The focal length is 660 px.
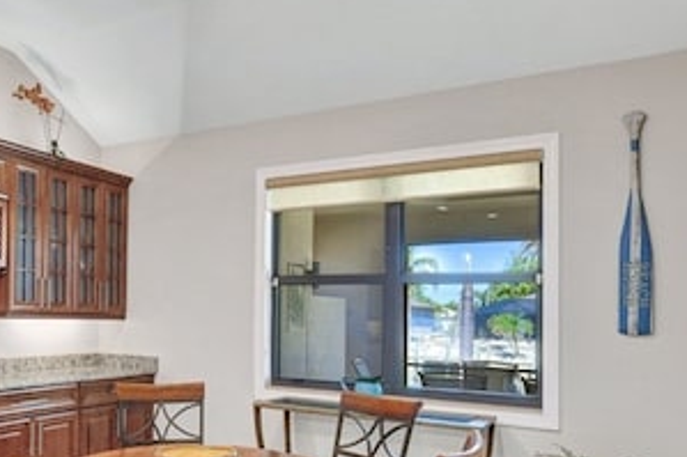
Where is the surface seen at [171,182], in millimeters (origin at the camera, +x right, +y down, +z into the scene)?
(-1379, -363, 5155)

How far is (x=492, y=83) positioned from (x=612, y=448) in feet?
7.11

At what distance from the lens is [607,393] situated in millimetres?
3853

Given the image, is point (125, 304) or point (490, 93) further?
point (125, 304)

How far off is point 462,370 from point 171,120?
2780 millimetres

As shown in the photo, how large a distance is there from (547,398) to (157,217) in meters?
3.08

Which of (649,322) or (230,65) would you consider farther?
(230,65)

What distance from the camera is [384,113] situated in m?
4.55

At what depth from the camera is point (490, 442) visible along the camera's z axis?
394cm

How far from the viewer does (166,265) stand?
5.10 m

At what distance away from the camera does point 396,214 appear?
4576 mm

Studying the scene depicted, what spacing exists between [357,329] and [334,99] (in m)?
1.56

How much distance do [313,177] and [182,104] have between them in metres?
1.15

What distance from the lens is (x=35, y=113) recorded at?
4858 millimetres

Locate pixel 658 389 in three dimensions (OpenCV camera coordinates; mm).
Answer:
(1587, 860, 3769)

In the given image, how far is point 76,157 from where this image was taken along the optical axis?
5.20 metres

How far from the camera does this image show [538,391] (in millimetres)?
4086

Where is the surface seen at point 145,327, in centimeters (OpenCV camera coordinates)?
(-160, 79, 510)

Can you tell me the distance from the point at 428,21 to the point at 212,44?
1.37 metres

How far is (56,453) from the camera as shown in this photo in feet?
13.0
